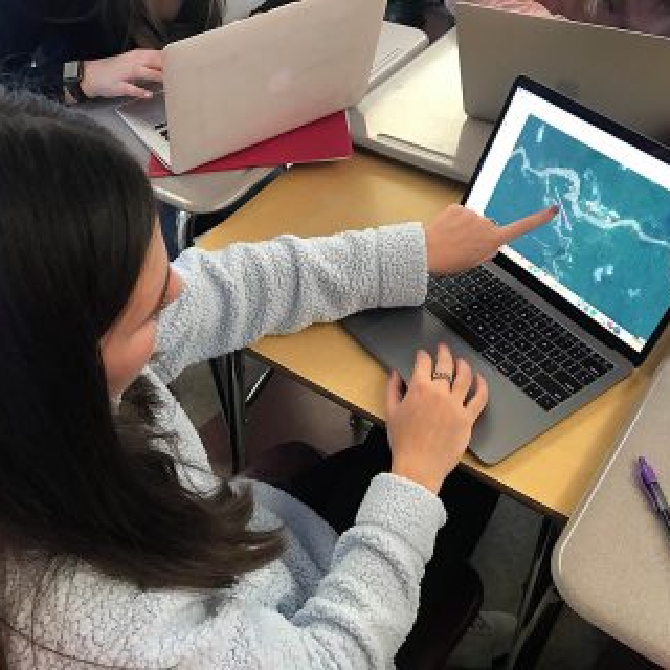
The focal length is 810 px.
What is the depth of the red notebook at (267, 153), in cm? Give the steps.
Edges: (151, 176), (349, 133)
Actual size ~ 30.6 cm
Size in the image = sqrt((349 - 151)**2 + (176 - 133)**2) = 203 px
Distance = focal length * actual size / size in the image = 810 * 30.6 / 203 = 122.1 cm
